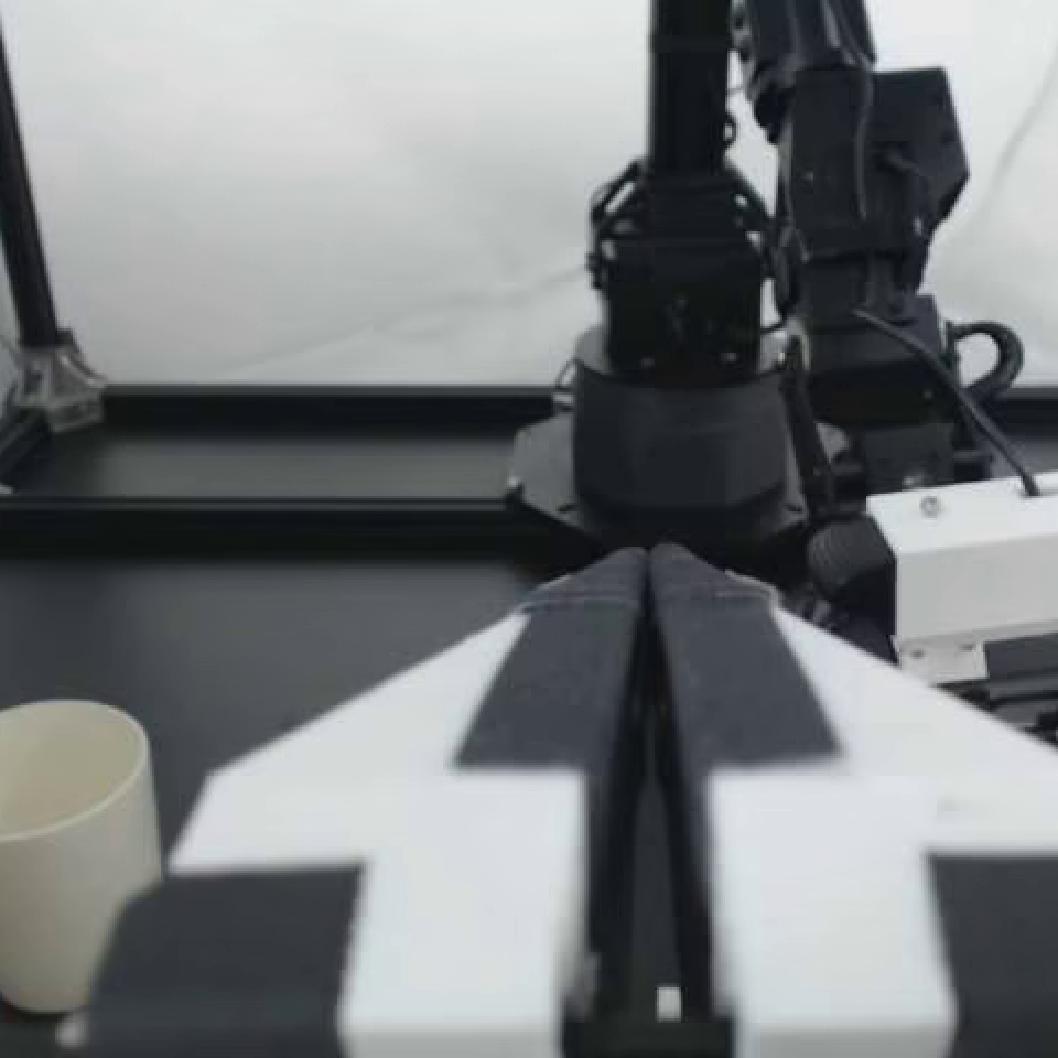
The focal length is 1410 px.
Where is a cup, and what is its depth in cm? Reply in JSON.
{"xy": [36, 847], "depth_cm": 44.7}
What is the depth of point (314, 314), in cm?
102.5
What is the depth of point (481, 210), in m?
0.998
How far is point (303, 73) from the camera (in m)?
0.932
